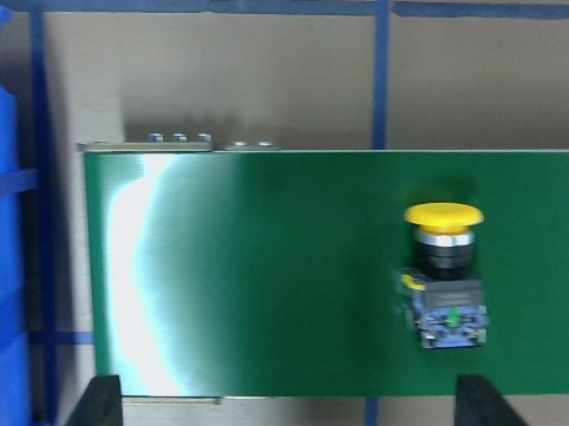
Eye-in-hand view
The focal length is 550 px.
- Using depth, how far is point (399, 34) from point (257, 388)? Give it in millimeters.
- 255 mm or so.
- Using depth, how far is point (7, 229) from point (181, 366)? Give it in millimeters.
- 149 mm or so.
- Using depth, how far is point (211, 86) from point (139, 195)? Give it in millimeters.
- 104 mm or so.
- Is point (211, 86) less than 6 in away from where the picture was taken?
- No.
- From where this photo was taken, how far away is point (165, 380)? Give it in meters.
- About 0.338 m from the camera.
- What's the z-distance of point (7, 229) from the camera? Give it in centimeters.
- Close to 35.8 cm.
